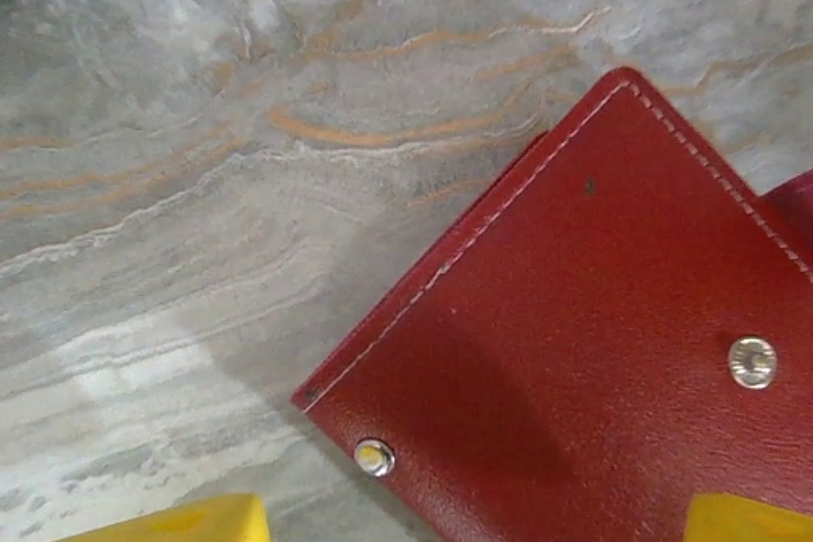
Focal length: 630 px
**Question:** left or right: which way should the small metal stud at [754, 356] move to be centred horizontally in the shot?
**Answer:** left

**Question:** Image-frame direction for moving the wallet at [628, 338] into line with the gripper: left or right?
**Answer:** left

